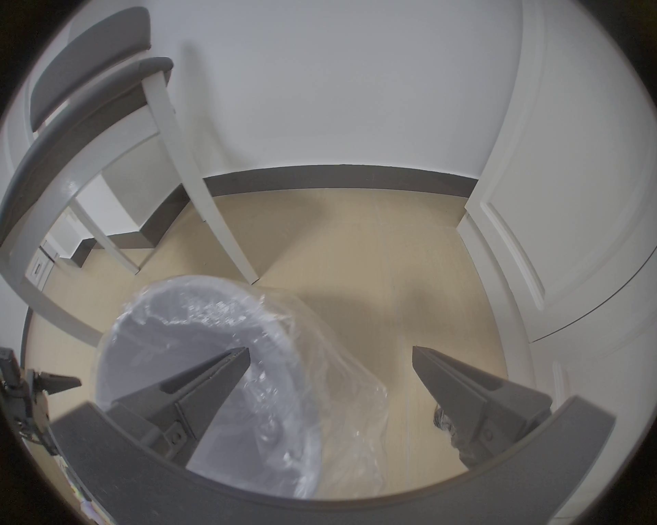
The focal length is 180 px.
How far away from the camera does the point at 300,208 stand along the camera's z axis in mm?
570

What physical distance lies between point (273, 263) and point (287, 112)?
45.2 centimetres

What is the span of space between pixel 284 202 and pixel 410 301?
0.505 meters

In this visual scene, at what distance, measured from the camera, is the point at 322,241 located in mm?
478

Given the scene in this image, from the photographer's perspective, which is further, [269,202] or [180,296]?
[269,202]

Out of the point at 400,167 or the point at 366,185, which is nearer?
the point at 400,167

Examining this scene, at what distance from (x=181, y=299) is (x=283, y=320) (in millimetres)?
102

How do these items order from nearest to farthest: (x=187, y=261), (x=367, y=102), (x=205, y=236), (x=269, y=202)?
1. (x=367, y=102)
2. (x=187, y=261)
3. (x=205, y=236)
4. (x=269, y=202)

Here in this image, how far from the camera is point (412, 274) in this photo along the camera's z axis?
0.411 metres

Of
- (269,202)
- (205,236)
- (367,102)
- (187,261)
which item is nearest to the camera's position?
(367,102)

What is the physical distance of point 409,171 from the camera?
0.559m

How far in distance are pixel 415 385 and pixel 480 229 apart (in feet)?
1.338

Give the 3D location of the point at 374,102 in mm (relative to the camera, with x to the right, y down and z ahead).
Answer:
(132, -465, 392)

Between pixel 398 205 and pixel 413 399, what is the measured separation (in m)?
0.554

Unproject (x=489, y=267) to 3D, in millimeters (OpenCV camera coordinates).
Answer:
(409, 10, 353)

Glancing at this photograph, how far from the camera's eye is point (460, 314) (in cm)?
34.3

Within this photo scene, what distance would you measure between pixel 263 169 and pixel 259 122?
0.167 m

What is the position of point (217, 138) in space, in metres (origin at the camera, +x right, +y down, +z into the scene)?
(-0.382, -0.429, 0.468)

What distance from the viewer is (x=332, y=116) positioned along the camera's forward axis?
0.434 m

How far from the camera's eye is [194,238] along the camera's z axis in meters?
0.508

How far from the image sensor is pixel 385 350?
1.028ft

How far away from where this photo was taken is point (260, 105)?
0.399 m

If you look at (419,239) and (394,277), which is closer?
(394,277)
